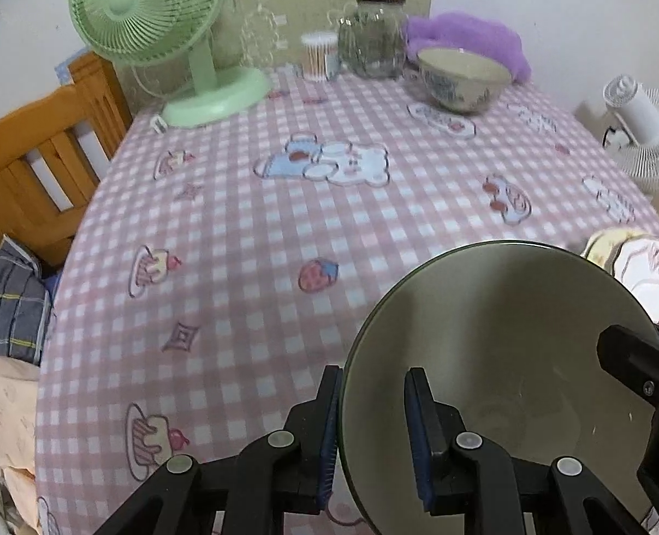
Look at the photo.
How much distance lies between point (167, 457) and point (138, 319), point to point? In m, please. 0.110
If you measured from the camera, would point (339, 109) or point (195, 380) be closer? point (195, 380)
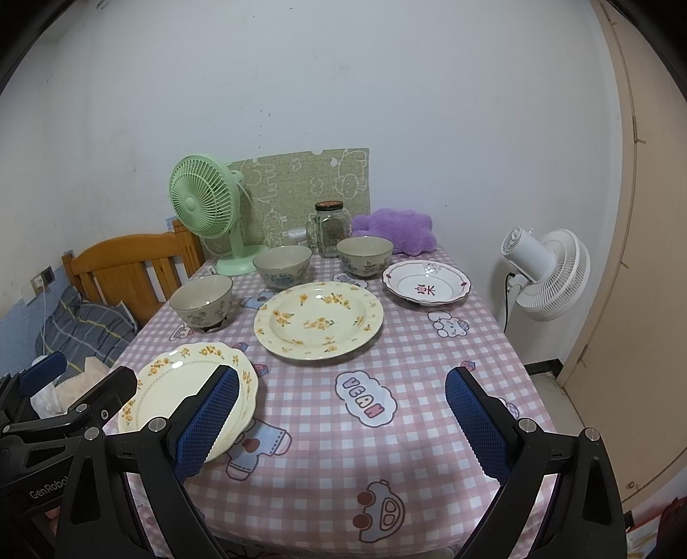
How much distance lies between point (473, 348) and point (269, 454), point to point? In m, please. 0.323
If you measured from the camera, would point (375, 493) or point (473, 348) be closer? point (375, 493)
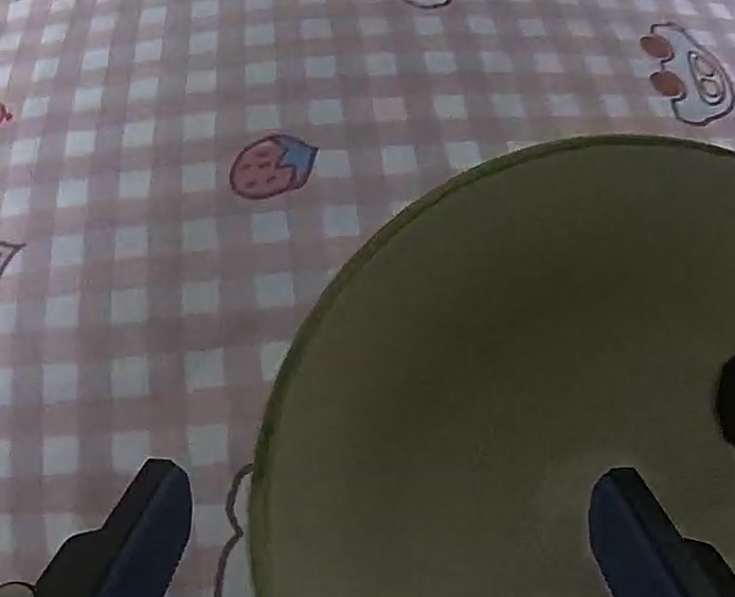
How much distance lies between point (333, 237) and point (483, 229), point to point? In m, please. 0.110
If you measured from the camera, would point (483, 229) or point (201, 83) be closer? point (483, 229)
